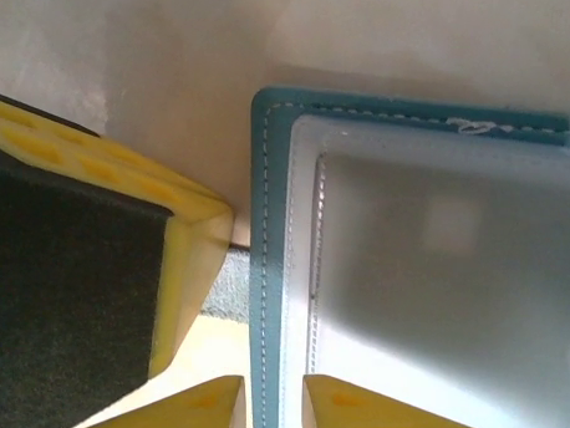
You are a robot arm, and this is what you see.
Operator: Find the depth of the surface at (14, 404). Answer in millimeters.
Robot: 76 millimeters
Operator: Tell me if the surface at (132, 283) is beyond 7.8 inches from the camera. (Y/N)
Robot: N
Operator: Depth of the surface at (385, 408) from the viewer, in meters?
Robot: 0.08 meters
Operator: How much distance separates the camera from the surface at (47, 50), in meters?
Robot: 0.13 meters
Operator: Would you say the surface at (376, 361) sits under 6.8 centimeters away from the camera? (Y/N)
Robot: N
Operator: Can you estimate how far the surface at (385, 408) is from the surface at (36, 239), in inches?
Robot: 2 inches
